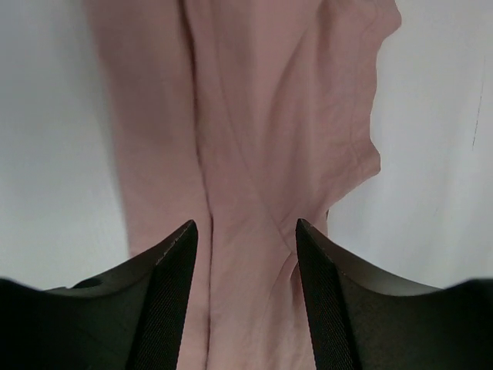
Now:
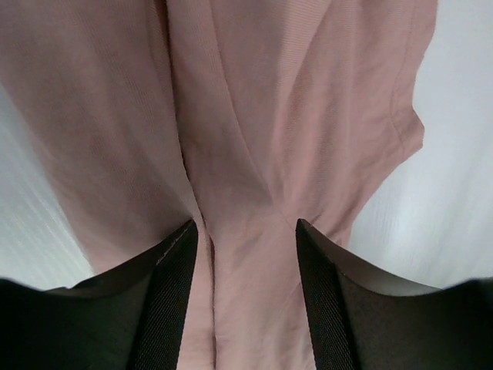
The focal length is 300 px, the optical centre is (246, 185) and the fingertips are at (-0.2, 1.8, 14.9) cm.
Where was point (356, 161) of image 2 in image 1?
[322, 171]
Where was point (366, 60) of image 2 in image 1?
[323, 100]
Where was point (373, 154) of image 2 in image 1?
[336, 169]
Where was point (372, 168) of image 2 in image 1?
[335, 179]
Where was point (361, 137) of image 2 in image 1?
[325, 154]
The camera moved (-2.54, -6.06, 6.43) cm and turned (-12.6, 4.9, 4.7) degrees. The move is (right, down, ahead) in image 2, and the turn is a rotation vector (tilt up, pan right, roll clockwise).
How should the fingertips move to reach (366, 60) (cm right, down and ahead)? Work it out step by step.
In image 1: (323, 100)
Lens distortion: small
Without the rotation = (323, 100) rotated by (12.6, -4.9, -4.7) degrees = (292, 19)
Disparity in x = 292 - 366 = -74 px
Pixels from centre = 292 - 246 = 46 px
Depth = (focal length × move right - pixels from centre × move ahead) / disparity = (300 × (-2.54) - 46 × 6.43) / (-74) = (-762 - 295.78) / (-74) = -1057.78 / (-74) = 14.3 cm
Right of the camera = (x - centre x) × depth / focal length = (366 - 246) × 14.3 / 300 = 5.7 cm
Down from the camera = (y - centre y) × depth / focal length = (60 - 185) × 14.3 / 300 = -6.0 cm
Offset = (right, down, depth) - fingertips = (5.7, -6.0, 14.3) - (-0.2, 1.8, 14.9) = (5.9, -7.8, -0.6) cm
If I closed now, would that point be between the fingertips? no
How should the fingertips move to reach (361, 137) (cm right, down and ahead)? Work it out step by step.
In image 1: (325, 154)
Lens distortion: small
Without the rotation = (325, 154) rotated by (12.6, -4.9, -4.7) degrees = (296, 80)
Disparity in x = 296 - 361 = -65 px
Pixels from centre = 296 - 246 = 50 px
Depth = (focal length × move right - pixels from centre × move ahead) / disparity = (300 × (-2.54) - 50 × 6.43) / (-65) = (-762 - 321.5) / (-65) = -1083.5 / (-65) = 16.7 cm
Right of the camera = (x - centre x) × depth / focal length = (361 - 246) × 16.7 / 300 = 6.4 cm
Down from the camera = (y - centre y) × depth / focal length = (137 - 185) × 16.7 / 300 = -2.7 cm
Offset = (right, down, depth) - fingertips = (6.4, -2.7, 16.7) - (-0.2, 1.8, 14.9) = (6.6, -4.5, 1.8) cm
If I closed now, would that point be between the fingertips? no
